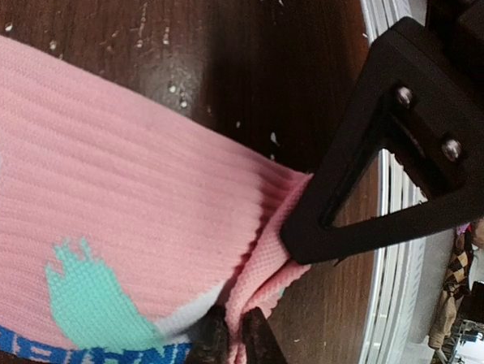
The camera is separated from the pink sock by 6.7 cm.
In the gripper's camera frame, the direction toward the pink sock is up.
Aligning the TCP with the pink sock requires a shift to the left.
